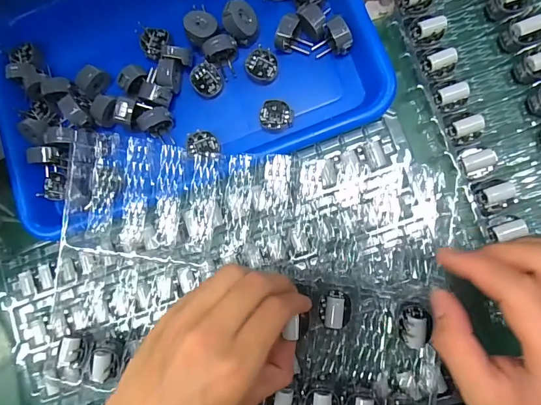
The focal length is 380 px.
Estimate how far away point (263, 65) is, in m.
0.320
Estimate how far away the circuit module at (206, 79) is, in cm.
32.9
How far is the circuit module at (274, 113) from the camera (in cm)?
32.1
